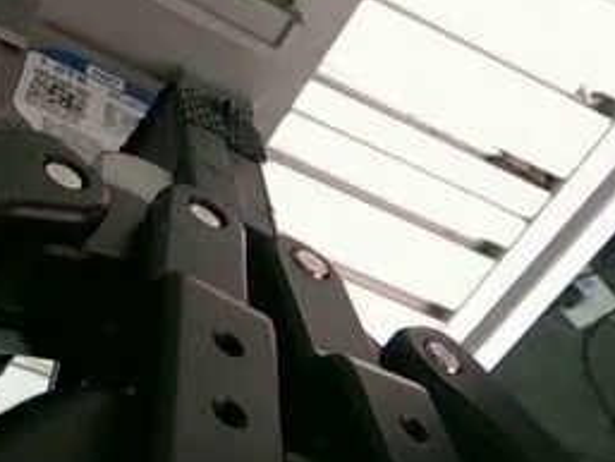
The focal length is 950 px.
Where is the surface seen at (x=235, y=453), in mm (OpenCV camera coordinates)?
(-6, 19, 83)

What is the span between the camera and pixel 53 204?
0.107 metres

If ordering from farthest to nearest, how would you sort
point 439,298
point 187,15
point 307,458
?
point 439,298
point 187,15
point 307,458

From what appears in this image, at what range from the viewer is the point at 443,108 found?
0.403 meters

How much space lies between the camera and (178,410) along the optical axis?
8.3cm

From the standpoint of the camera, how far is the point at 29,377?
462mm

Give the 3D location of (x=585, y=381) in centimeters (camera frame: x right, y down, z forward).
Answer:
(44.8, 24.7, 167.2)

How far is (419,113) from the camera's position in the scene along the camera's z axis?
40.3cm

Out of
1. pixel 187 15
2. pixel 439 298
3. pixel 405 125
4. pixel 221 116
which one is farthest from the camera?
pixel 439 298

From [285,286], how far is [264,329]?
0.021 m

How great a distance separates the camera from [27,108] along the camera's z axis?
0.292 meters

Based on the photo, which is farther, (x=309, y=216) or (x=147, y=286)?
(x=309, y=216)

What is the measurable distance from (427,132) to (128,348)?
0.317 meters

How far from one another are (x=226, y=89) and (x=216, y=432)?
0.988ft

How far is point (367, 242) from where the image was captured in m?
0.436

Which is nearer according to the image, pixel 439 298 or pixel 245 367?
pixel 245 367

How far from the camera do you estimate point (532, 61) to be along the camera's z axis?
0.396 meters

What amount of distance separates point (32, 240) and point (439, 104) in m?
0.311

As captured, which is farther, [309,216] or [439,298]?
[439,298]

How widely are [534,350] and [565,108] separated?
126.1 centimetres

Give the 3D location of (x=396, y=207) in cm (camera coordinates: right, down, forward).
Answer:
(3.7, -1.1, 42.8)

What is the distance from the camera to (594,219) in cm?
44.2
